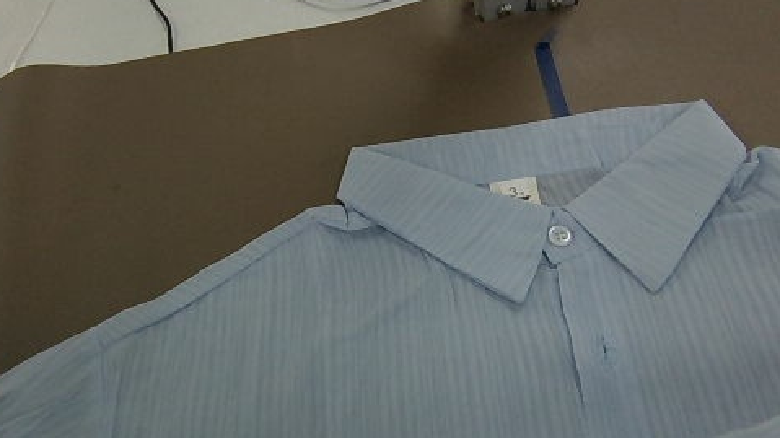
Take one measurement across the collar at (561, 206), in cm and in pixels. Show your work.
Physical span: about 18.2 cm
Edges: (376, 224), (723, 191)
Span in the image = sqrt((723 - 376)^2 + (224 - 191)^2) = 349 px
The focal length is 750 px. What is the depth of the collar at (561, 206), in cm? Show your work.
Distance = focal length * physical span / span in the image = 750 * 18.2 / 349 = 39.1 cm
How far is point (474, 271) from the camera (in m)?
0.398
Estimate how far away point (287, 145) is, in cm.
47.3
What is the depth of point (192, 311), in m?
0.415
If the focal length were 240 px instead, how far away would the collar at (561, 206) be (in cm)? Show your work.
Distance = focal length * physical span / span in the image = 240 * 18.2 / 349 = 12.5 cm
